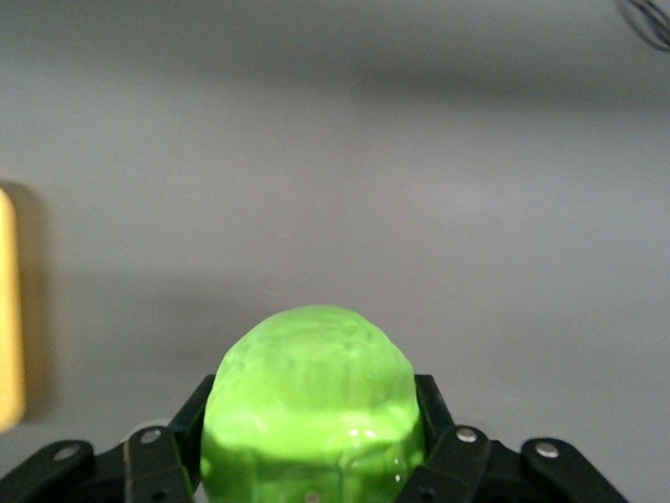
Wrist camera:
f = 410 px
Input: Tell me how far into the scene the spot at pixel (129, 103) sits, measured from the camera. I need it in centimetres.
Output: 40.6 cm
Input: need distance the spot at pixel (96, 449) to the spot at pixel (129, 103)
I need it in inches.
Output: 15.0 in
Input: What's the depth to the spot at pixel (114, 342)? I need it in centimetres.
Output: 43.8 cm
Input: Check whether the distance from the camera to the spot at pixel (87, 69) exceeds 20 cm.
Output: Yep
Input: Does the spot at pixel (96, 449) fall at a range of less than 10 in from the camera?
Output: Nope
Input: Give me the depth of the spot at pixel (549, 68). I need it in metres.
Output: 0.408 m
